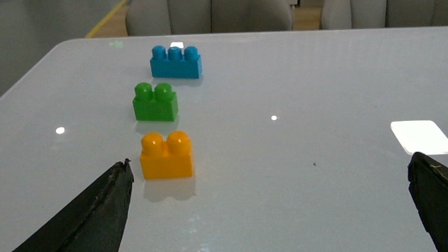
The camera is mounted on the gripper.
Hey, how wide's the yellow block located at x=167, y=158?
6.5 centimeters
